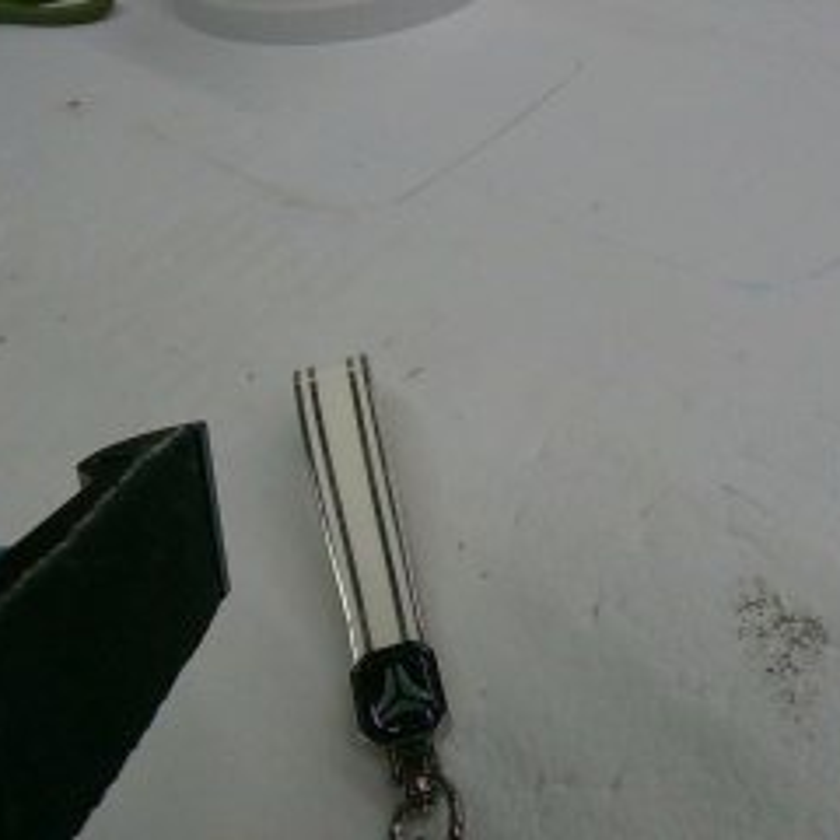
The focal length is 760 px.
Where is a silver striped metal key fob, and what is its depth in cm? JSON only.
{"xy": [393, 666], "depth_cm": 13.9}
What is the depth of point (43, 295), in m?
0.230
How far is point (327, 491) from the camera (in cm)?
16.6
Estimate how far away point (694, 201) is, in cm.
24.1
